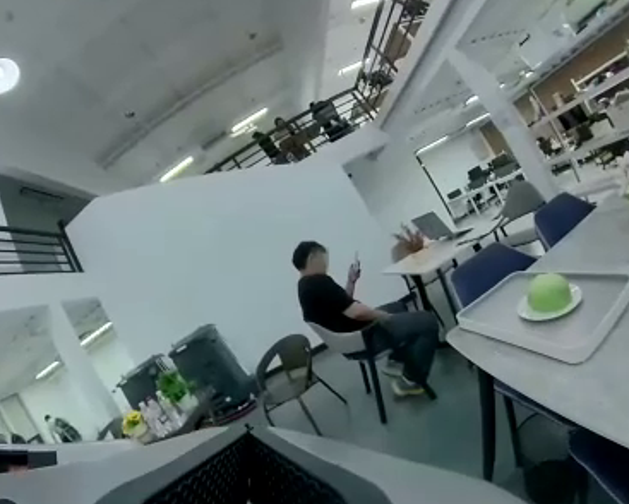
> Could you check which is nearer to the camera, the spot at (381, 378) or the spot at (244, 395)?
The spot at (381, 378), it seems.
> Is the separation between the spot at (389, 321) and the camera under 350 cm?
Yes.
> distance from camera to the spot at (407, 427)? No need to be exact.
Its depth is about 129 cm.
